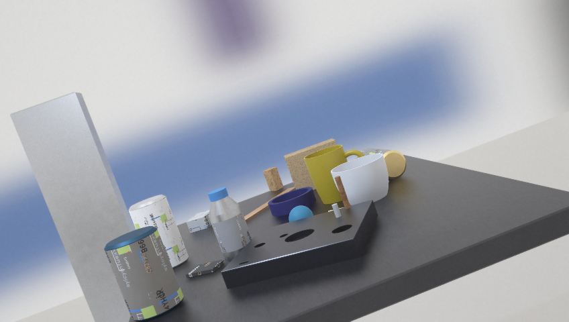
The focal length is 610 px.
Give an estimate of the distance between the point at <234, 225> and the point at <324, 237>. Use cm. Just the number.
19

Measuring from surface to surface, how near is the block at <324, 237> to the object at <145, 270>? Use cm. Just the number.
6

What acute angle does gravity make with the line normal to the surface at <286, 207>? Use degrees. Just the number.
90

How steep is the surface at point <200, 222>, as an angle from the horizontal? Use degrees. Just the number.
89

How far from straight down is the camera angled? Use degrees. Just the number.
83

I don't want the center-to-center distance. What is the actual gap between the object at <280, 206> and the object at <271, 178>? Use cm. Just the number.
21

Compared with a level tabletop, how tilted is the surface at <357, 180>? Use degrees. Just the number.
87

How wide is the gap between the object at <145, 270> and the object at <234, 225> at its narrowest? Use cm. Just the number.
12

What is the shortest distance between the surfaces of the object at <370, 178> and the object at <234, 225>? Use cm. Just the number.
17

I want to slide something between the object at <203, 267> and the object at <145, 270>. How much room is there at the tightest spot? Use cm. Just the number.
7

